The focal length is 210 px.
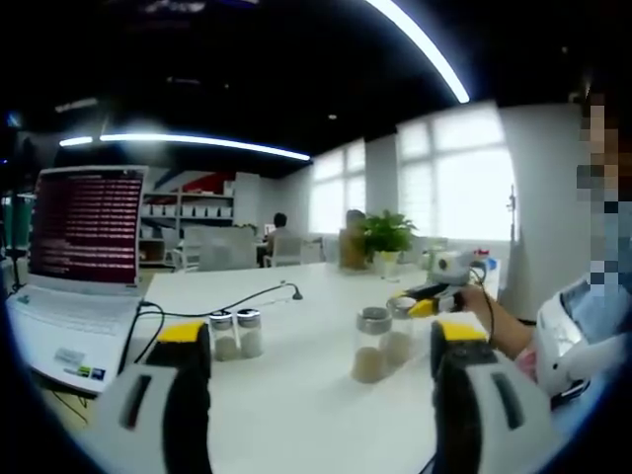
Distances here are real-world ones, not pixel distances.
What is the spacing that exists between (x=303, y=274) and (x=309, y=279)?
0.147 metres

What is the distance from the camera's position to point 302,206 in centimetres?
503.2

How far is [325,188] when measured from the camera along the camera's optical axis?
4.363 metres

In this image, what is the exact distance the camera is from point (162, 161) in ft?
12.467

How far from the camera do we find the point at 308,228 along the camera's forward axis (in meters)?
4.808

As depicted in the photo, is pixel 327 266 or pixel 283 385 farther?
pixel 327 266

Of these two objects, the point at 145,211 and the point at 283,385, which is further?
the point at 145,211

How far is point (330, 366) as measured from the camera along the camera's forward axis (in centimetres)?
31.9

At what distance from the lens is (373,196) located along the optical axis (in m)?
3.284

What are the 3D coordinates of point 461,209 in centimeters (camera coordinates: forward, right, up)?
(215.6, 175.7, 30.8)

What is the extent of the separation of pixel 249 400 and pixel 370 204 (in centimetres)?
333.4

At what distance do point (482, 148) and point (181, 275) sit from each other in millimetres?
3200

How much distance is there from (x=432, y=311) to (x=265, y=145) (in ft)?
13.485

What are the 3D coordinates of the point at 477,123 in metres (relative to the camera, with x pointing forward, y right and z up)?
(1.830, 2.035, 1.446)

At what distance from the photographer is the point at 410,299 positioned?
13.35 inches

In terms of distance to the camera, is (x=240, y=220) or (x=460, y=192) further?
(x=240, y=220)

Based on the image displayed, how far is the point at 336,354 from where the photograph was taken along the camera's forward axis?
0.364 m
